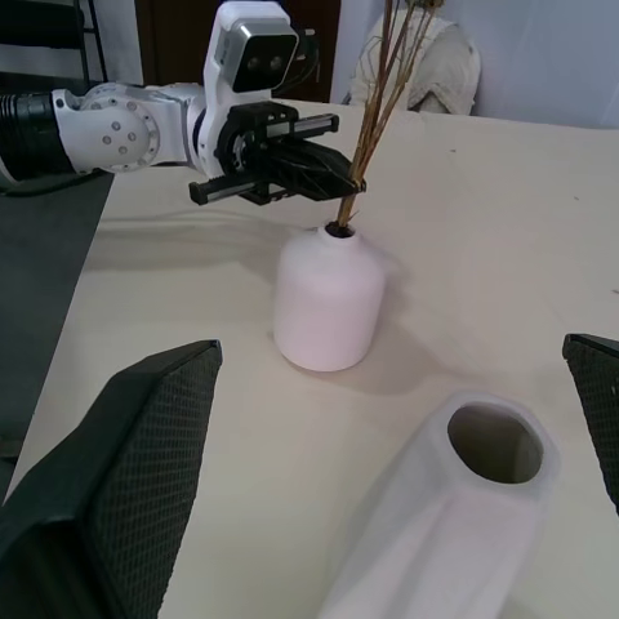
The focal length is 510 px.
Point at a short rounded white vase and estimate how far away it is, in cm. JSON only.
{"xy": [330, 284], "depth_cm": 31.6}
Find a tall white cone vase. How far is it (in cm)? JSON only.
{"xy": [445, 529], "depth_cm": 16.4}
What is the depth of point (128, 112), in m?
0.350
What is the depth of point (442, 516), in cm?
16.2
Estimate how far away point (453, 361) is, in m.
0.399
